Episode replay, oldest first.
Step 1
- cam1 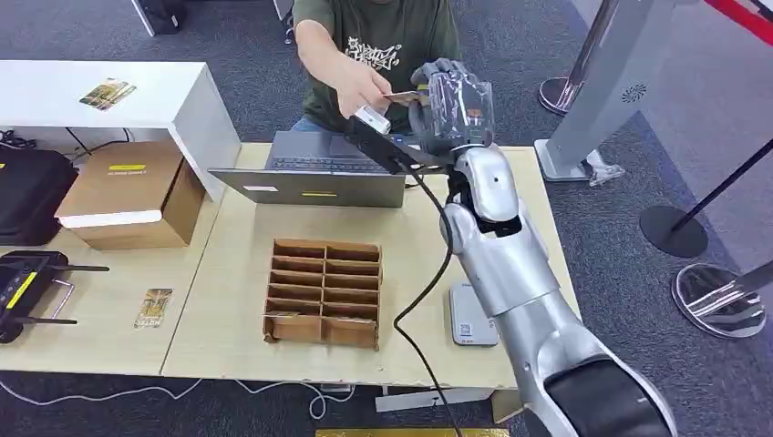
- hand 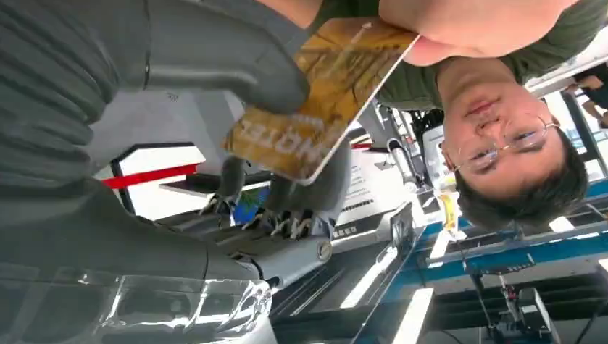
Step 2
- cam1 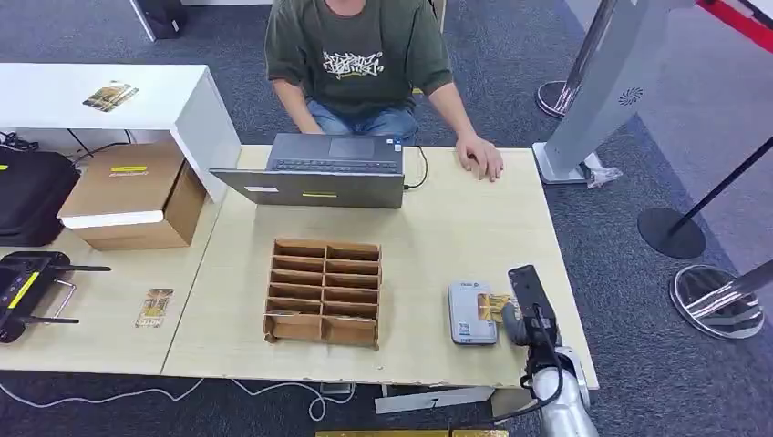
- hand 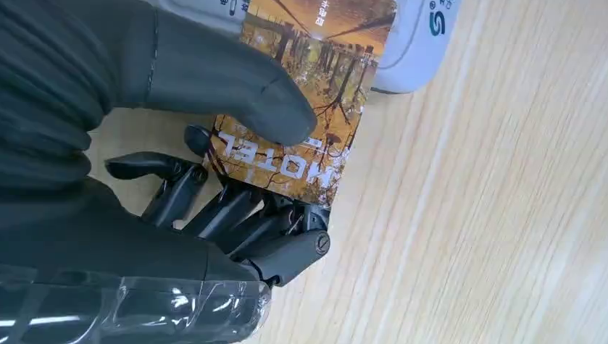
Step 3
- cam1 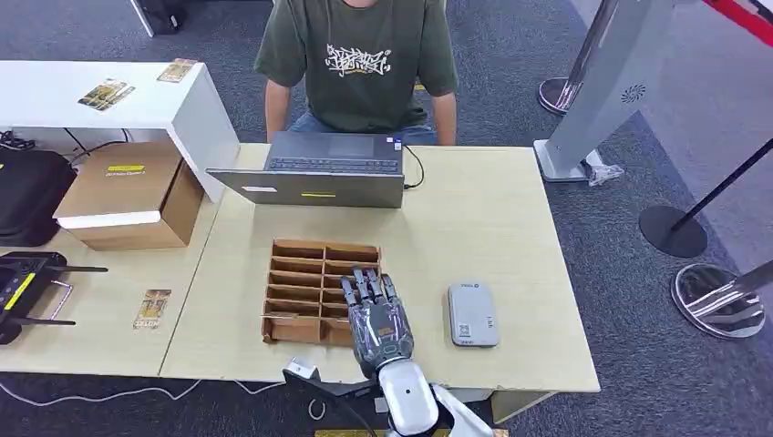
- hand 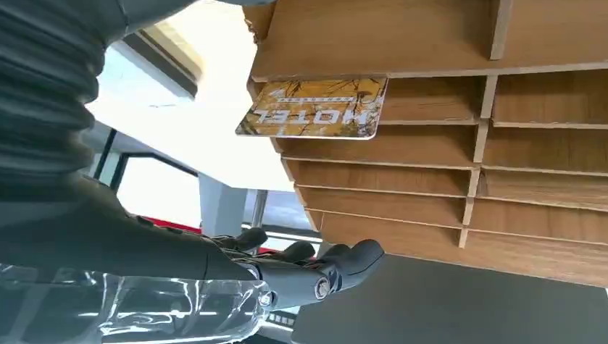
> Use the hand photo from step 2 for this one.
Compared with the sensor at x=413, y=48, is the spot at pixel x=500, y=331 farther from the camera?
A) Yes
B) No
A)
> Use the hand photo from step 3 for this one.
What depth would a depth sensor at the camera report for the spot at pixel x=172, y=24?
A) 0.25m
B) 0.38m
A)
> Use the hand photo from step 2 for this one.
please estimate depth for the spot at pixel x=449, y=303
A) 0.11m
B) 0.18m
B)
